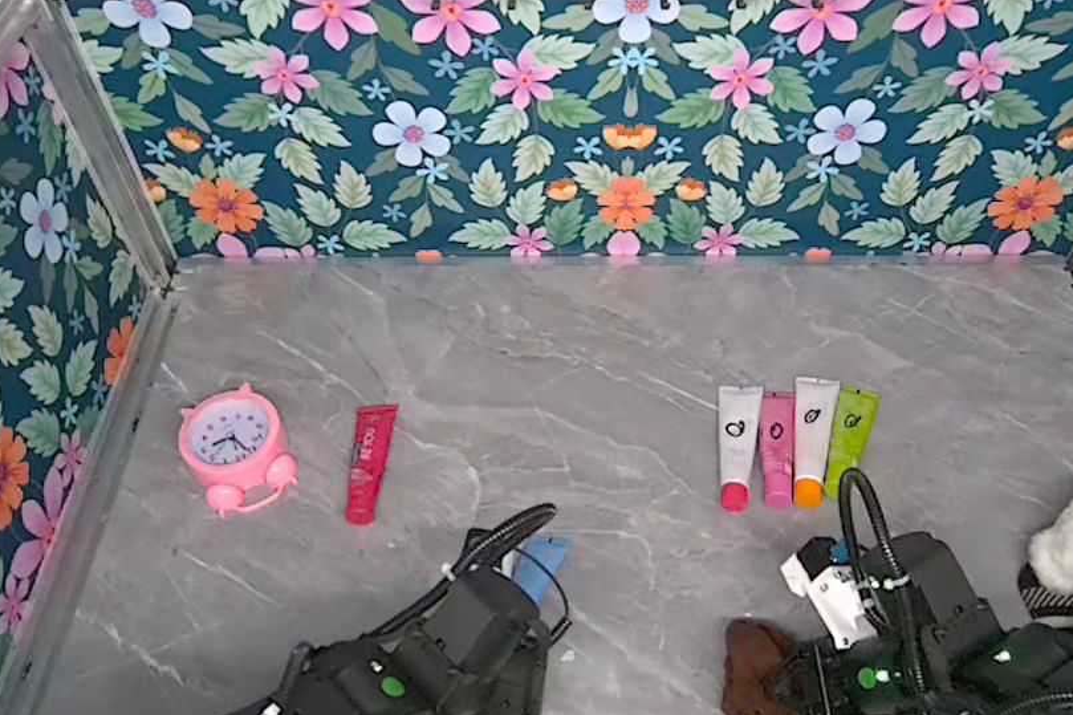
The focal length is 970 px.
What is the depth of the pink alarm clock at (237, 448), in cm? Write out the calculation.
Edge pixels: (189, 472), (285, 424)
True span ≈ 10.7 cm
Span in the image = √((285 - 189)² + (472 - 424)²) = 107 px
Depth = focal length × true span / span in the image = 970 × 10.7 / 107 = 97.0 cm
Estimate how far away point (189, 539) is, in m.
0.983
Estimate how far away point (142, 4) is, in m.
0.982
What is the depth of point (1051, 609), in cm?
93.1
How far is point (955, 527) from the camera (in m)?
0.990
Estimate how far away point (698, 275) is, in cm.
121.1
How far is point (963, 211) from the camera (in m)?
1.201
